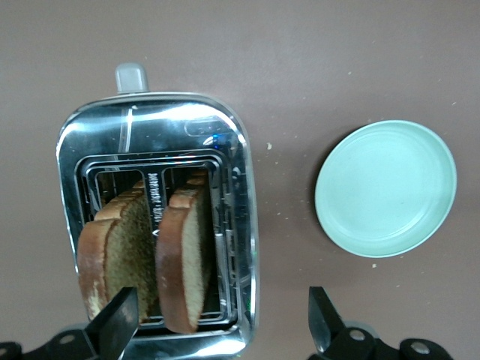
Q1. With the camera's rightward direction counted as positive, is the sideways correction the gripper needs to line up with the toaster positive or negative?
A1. negative

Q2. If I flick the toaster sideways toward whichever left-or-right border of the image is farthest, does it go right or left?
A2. right

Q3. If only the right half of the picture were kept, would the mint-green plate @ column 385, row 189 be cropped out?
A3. no

